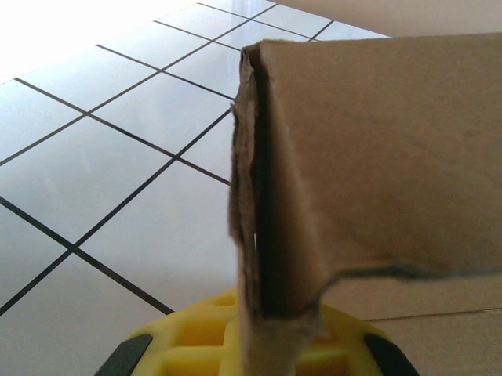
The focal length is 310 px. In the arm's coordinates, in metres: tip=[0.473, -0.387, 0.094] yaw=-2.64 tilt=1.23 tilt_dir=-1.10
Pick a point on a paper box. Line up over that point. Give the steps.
Paper box: pixel (376, 156)
Going straight down, the gripper lands at: (254, 302)
Error right in the picture ≈ 0.011 m
Error up in the picture ≈ -0.006 m, ignoring height (the point only appears above the landing spot because of the viewpoint)
Picture right, in the arm's axes = (cos(yaw), sin(yaw)) = (cos(-2.64), sin(-2.64)) = (-0.877, -0.481)
Picture up, in the arm's axes = (-sin(yaw), cos(yaw)) = (0.481, -0.877)
Move = error right × picture right + error up × picture up = 0.011 × (-0.877, -0.481) + (-0.006) × (0.481, -0.877) = (-0.013, 0.000) m
Target = tip + move = (0.473, -0.387) + (-0.013, 0.000) = (0.460, -0.387) m
Distance to move = √((-0.013)² + 0.000²) = 0.013 m
Lined up already (within 0.02 m)? 0.013 < 0.02, so yes
